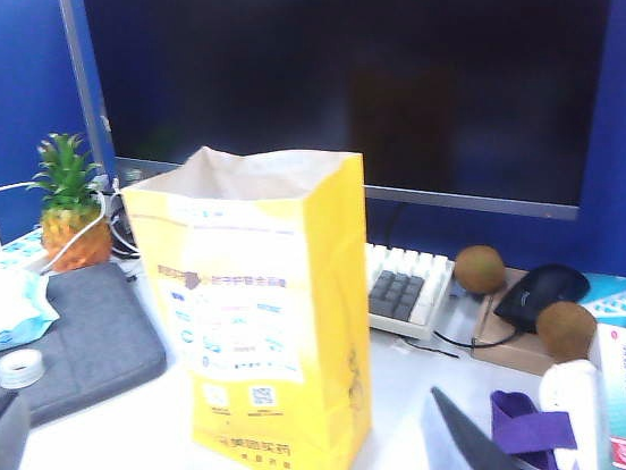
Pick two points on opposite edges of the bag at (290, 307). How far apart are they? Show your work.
Actual size ≈ 17.3 cm
Opposite edges: (163, 312), (367, 305)
Size in pixels = √((367 - 163)² + (312 - 305)²) = 204 px
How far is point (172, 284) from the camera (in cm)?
41.2
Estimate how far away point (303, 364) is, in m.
0.391
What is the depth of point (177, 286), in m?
0.409
